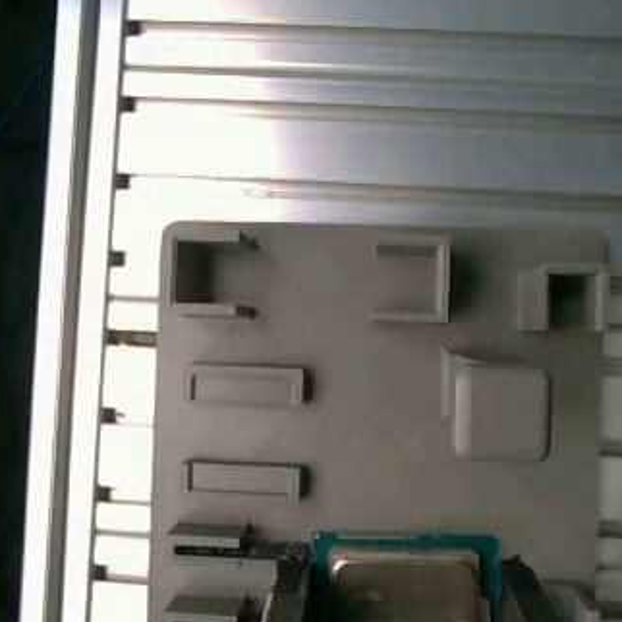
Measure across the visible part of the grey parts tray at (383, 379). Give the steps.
Actual size ≈ 21.7 cm
Edges: (155, 429), (599, 440)
Apparent size = √((599 − 155)² + (440 − 429)²) = 444 px
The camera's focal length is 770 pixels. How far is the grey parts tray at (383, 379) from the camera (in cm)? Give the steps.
Distance = focal length × actual size / apparent size = 770 × 21.7 / 444 = 37.6 cm
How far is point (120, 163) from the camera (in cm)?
39.3
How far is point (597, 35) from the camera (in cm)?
38.0
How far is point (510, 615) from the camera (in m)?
0.137
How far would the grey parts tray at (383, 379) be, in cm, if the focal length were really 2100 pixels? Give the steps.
Distance = focal length × actual size / apparent size = 2100 × 21.7 / 444 = 102.6 cm
